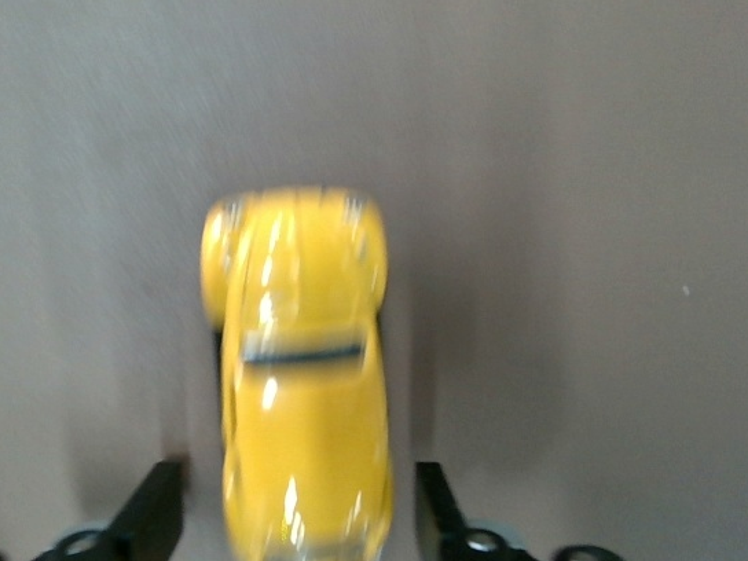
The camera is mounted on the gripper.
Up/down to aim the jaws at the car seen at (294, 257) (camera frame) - up
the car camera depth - 12.5 cm
